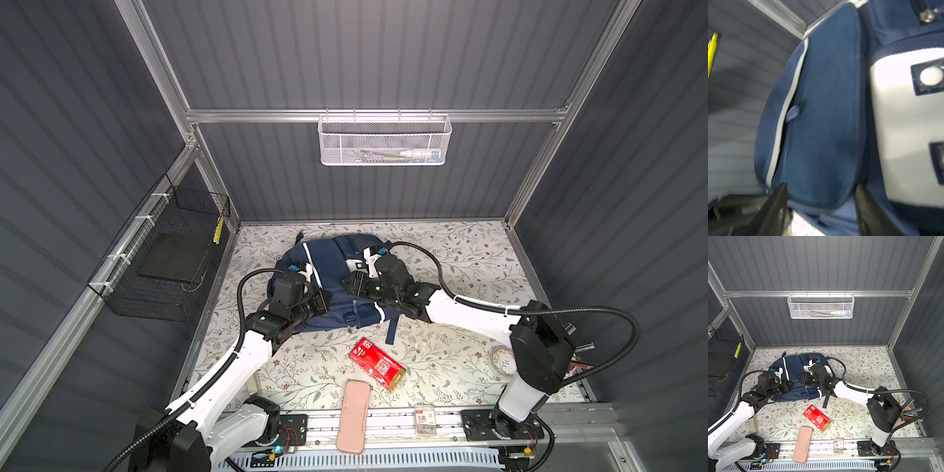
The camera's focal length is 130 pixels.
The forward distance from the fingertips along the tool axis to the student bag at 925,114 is 2.4 centimetres.
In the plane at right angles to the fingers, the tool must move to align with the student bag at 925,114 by 7.6 centimetres right and 4.4 centimetres up.
